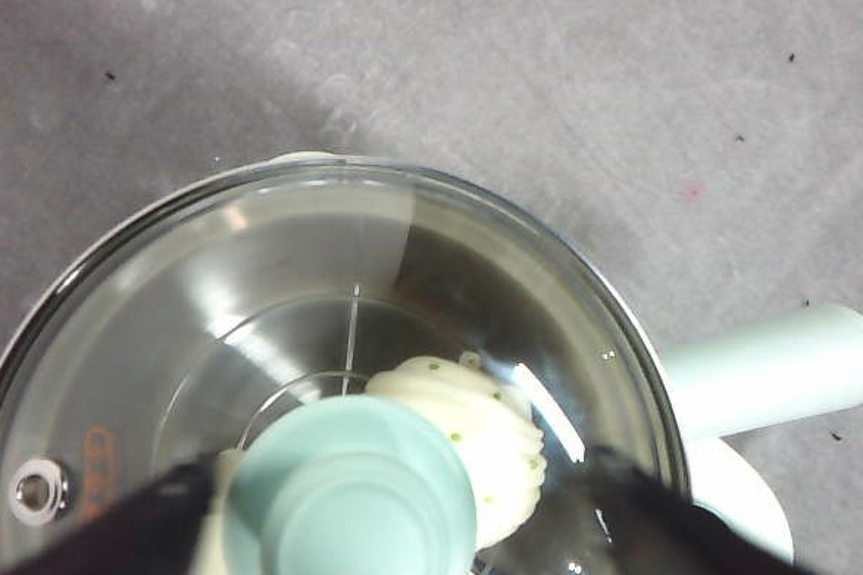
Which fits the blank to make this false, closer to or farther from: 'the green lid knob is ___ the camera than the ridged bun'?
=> farther from
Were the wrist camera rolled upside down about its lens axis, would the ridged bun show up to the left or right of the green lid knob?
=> left
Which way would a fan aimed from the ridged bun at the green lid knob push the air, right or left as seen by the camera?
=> left
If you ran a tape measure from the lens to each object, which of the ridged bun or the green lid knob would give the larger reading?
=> the ridged bun
